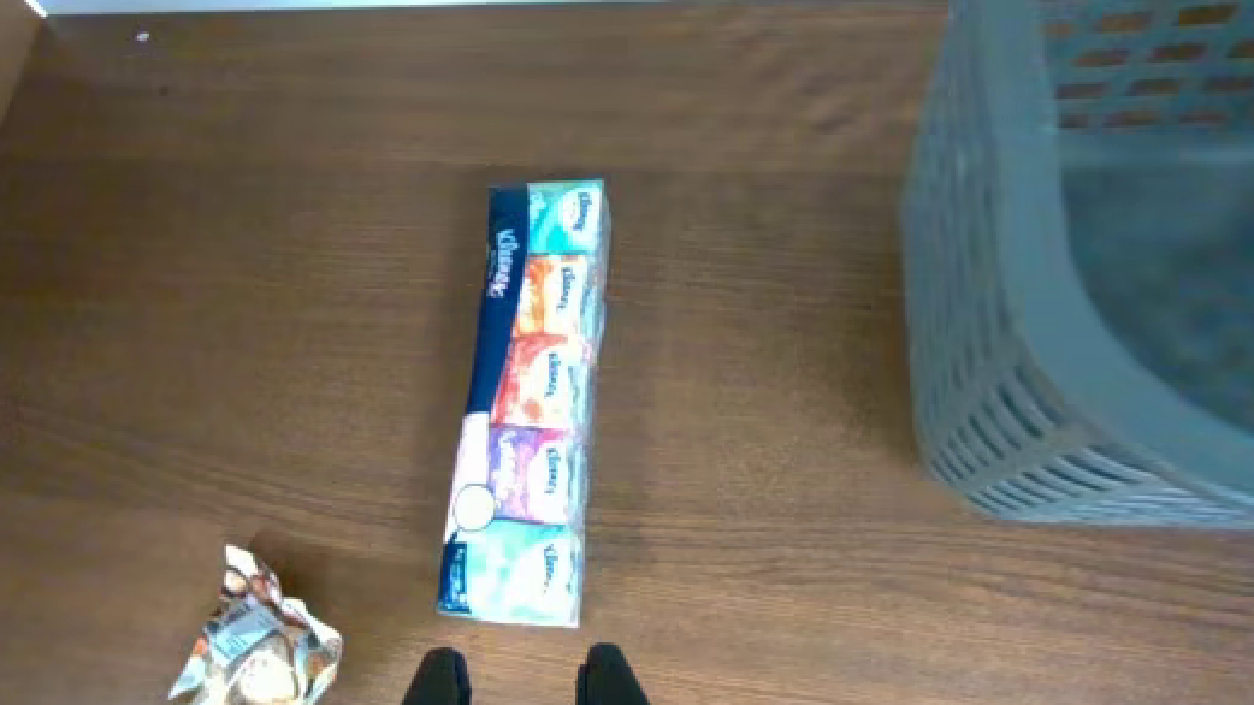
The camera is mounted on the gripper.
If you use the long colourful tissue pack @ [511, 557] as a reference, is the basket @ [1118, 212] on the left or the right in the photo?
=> Right
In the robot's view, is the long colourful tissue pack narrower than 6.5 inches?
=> Yep
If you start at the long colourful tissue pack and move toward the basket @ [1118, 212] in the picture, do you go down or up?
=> Up
